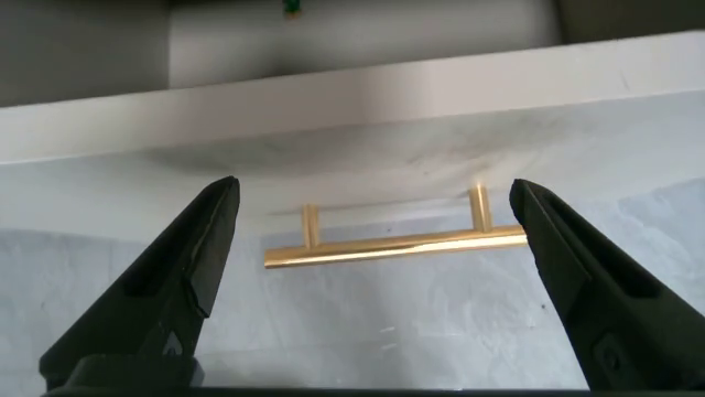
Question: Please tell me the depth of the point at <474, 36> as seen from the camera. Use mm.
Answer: 301

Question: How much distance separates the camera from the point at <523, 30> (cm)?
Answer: 30.0

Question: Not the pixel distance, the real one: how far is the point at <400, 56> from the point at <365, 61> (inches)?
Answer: 1.2

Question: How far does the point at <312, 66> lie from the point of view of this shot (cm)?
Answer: 30.8

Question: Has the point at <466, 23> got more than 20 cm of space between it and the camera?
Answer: yes

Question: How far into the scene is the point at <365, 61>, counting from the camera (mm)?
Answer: 307

